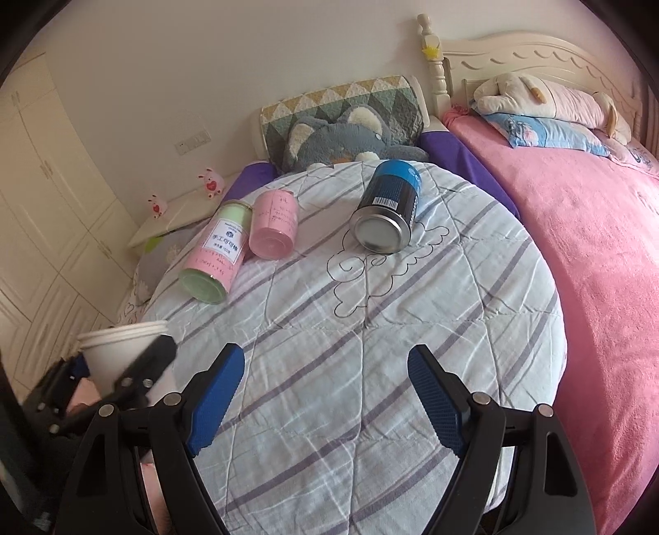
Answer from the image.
Measured from the camera, the quilt at column 370, row 329 is 8.5 inches away.
From the lens, the blue can at column 389, row 205 is about 9.0 inches away.
The estimated distance from the green-and-pink jar at column 214, row 255 to the pink can at column 273, row 226 is 3.0 inches.
The green-and-pink jar at column 214, row 255 appears at a camera distance of 10.6 inches.
The camera is separated from the pink can at column 273, row 226 by 11.0 inches.
